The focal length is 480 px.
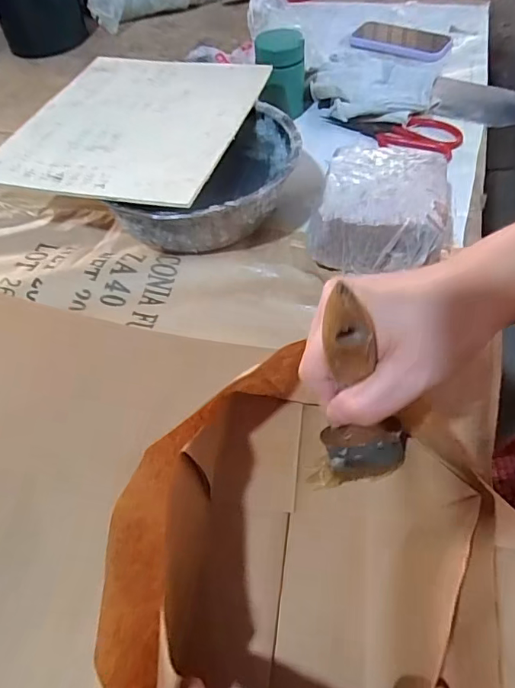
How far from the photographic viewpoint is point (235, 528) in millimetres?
298

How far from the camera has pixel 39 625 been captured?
0.888 feet

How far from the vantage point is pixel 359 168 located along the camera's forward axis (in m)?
0.476

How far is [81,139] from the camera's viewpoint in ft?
1.642

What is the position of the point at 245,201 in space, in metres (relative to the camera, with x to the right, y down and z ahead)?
(-0.011, -0.128, 0.427)

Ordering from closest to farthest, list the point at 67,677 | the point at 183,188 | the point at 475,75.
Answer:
1. the point at 67,677
2. the point at 183,188
3. the point at 475,75

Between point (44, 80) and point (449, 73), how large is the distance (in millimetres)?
643

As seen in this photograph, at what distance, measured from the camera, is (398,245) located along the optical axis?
0.421 meters

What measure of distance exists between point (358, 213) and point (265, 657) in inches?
13.32

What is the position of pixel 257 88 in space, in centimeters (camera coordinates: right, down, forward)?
(0.0, -29.9, 55.6)

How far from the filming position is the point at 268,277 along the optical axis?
46.3cm

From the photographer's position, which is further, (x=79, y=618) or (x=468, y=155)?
(x=468, y=155)

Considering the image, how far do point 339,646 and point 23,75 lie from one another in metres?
0.949

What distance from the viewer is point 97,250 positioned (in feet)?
1.672

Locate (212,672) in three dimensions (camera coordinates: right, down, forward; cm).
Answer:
(-2.4, 17.3, 25.1)

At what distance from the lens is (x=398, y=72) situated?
64.3 cm

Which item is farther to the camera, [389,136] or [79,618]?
[389,136]

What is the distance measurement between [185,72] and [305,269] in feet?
1.024

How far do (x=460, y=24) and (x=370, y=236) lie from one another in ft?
2.018

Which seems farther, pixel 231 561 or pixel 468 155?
pixel 468 155

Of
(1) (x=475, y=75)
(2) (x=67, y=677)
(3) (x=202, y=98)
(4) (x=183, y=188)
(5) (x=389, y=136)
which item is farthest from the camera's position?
(1) (x=475, y=75)

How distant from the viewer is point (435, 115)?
61.8 centimetres

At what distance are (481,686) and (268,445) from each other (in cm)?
17.0
